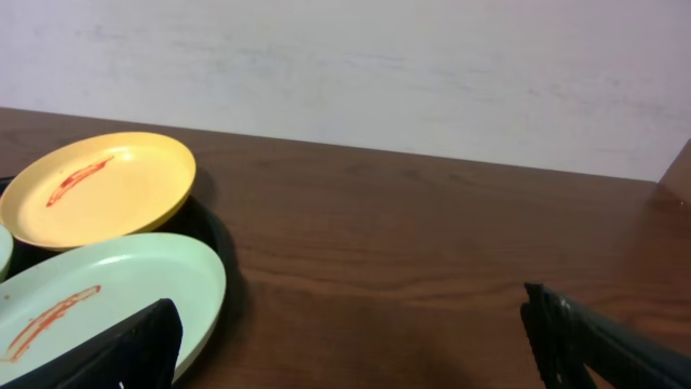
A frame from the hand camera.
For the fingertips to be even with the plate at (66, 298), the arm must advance 0.141 metres.
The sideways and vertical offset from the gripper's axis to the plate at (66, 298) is 0.219 metres to the left and 0.118 metres down.
